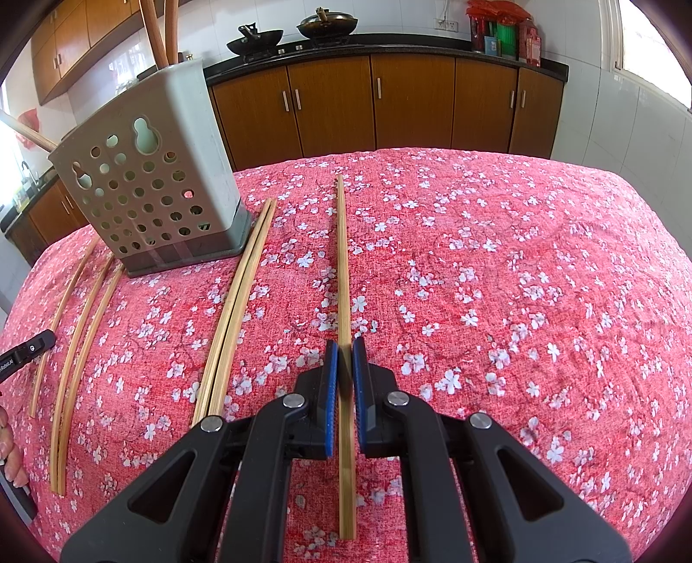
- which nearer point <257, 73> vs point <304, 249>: point <304, 249>
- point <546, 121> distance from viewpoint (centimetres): 101
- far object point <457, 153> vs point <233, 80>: point <233, 80>
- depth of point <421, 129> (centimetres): 116
